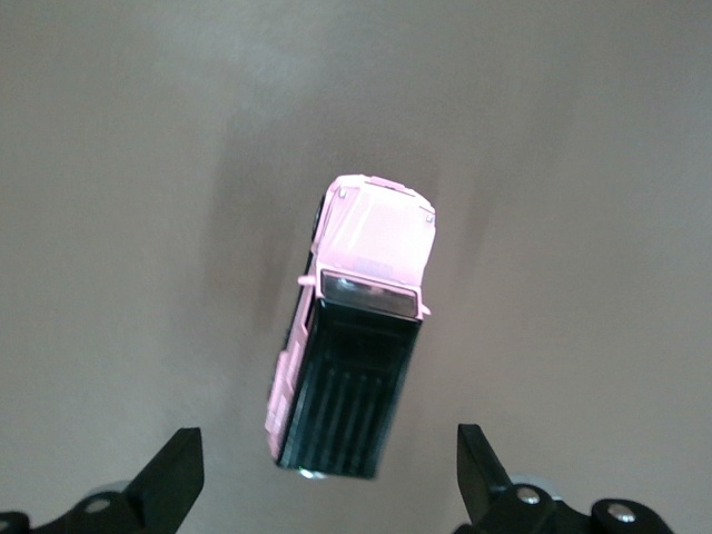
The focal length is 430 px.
lens-to-pink jeep toy at 356,354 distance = 17cm
depth reading for the point at 382,481 = 23cm
measured depth of the point at 275,213 = 20cm
camera depth of the point at 175,110 = 19cm
real distance the pink jeep toy at 356,354 to the point at 366,218 = 6cm
